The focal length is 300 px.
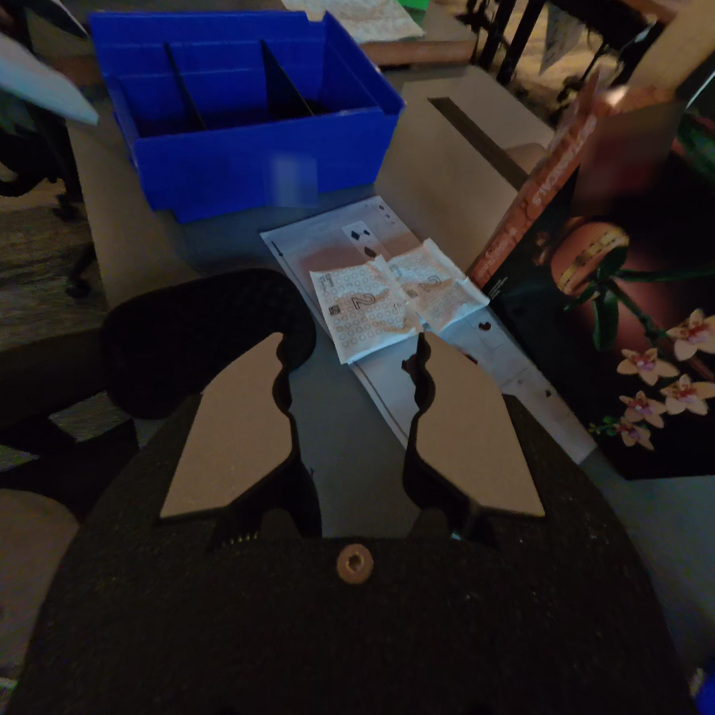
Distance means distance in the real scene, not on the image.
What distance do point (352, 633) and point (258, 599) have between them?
0.01 metres

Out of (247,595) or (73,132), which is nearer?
(247,595)

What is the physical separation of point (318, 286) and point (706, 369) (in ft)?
1.03

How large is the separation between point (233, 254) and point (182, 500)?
33.3 cm

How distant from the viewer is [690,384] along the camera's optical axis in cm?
21.3

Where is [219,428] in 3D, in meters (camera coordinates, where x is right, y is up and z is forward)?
(-0.036, -0.019, 0.079)

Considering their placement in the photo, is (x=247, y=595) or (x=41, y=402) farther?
(x=41, y=402)

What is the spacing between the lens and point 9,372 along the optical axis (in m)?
0.32

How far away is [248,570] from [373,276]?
302 millimetres

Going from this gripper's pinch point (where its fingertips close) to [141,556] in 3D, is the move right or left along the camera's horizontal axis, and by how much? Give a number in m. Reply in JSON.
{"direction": "left", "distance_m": 0.038}

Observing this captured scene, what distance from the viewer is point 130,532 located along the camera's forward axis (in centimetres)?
5.7

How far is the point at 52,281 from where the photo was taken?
1.05 m

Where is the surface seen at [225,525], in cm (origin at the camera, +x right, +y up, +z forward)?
(-2.7, -3.4, 6.1)

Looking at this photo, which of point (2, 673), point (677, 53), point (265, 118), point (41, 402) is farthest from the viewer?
point (265, 118)

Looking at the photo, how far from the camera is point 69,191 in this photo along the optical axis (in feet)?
2.45

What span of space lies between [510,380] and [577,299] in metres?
0.10

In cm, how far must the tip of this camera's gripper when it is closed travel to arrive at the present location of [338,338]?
15.8

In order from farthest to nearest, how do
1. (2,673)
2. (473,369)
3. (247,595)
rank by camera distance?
(2,673), (473,369), (247,595)

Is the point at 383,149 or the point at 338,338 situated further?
the point at 383,149

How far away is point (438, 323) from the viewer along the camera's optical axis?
0.32 m

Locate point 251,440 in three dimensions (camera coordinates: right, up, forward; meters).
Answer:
(-0.027, -0.021, 0.075)

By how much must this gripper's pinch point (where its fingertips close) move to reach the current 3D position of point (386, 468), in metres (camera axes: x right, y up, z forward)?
(0.026, -0.107, 0.119)

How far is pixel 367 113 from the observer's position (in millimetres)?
326

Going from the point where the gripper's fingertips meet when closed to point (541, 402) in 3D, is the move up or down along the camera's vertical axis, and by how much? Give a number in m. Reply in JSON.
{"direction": "down", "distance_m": 0.057}

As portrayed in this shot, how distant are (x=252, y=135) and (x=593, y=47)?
396.4 cm

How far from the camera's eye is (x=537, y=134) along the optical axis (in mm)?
550

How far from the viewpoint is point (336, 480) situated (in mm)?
253
